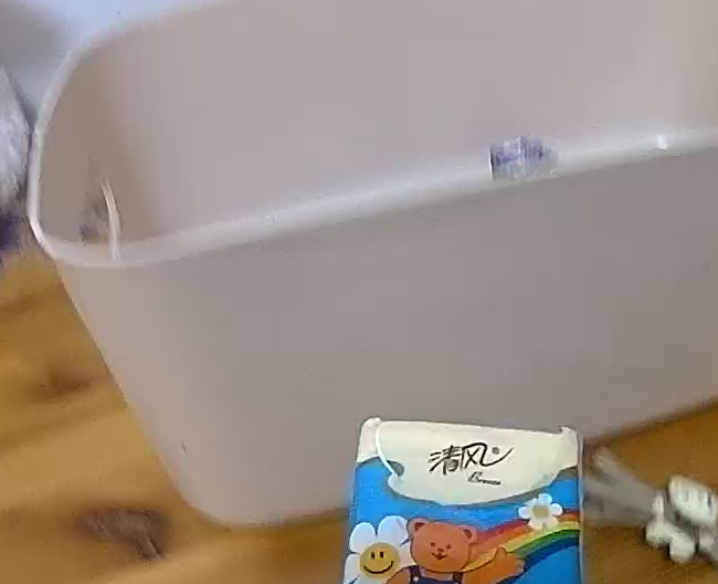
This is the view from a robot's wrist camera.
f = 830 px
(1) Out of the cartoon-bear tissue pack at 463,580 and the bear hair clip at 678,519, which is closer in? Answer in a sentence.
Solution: The nearer one is the cartoon-bear tissue pack.
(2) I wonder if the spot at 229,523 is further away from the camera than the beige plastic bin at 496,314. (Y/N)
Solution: Y.
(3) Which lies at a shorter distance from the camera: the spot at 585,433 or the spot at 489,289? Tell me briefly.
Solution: the spot at 489,289
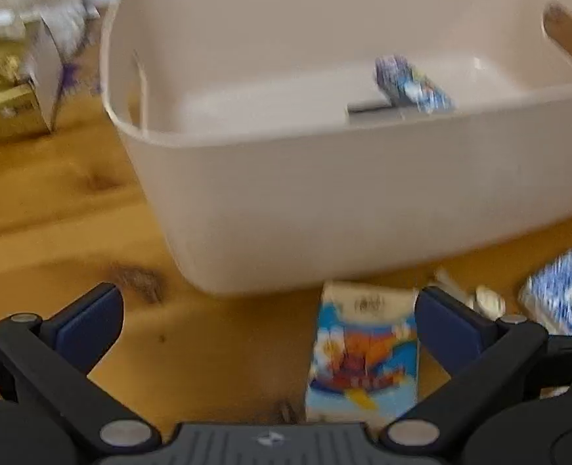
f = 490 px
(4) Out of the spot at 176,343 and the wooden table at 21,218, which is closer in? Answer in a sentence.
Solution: The nearer one is the spot at 176,343.
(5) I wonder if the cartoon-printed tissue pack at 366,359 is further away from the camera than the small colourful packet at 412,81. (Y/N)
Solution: N.
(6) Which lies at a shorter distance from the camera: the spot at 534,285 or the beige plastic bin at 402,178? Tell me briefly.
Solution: the beige plastic bin at 402,178
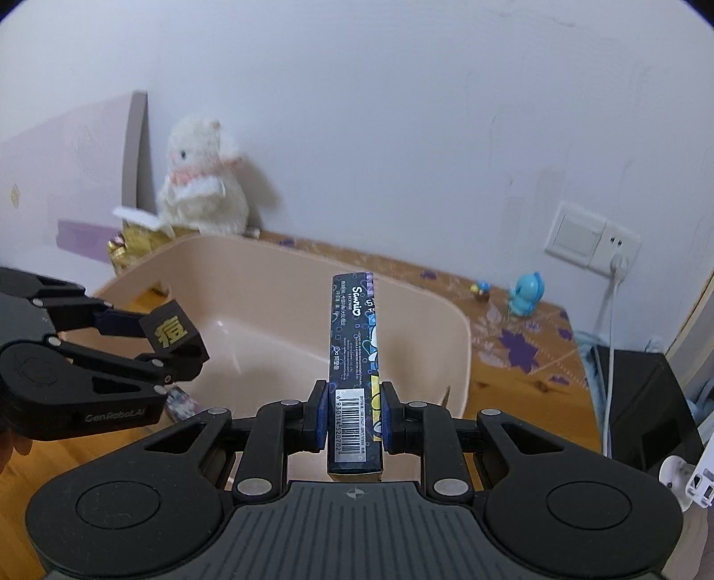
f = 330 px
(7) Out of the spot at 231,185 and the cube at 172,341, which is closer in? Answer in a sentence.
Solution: The nearer one is the cube at 172,341.
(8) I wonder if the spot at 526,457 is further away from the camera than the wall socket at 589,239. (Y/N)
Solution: N.
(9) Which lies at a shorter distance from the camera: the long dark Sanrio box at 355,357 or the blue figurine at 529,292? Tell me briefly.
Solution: the long dark Sanrio box
